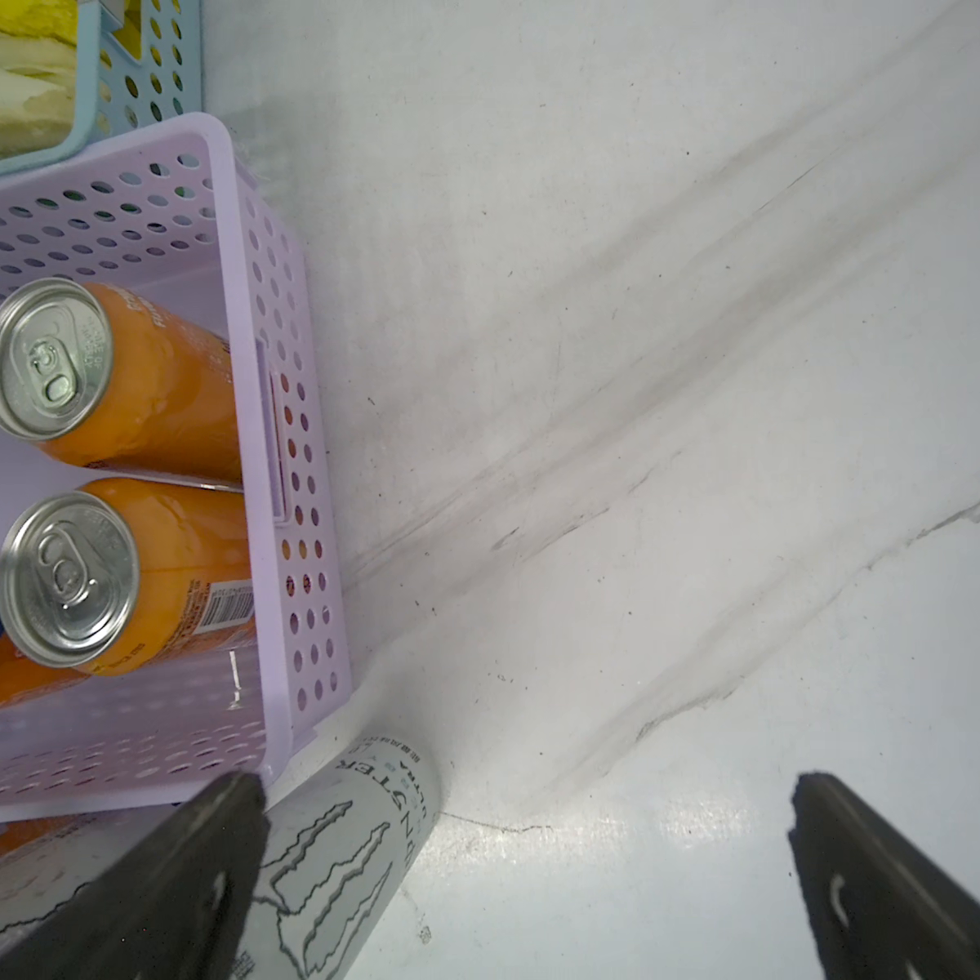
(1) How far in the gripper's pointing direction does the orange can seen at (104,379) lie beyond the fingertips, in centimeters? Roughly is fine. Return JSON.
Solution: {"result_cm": 12}
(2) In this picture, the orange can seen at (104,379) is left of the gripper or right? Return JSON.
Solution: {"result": "left"}
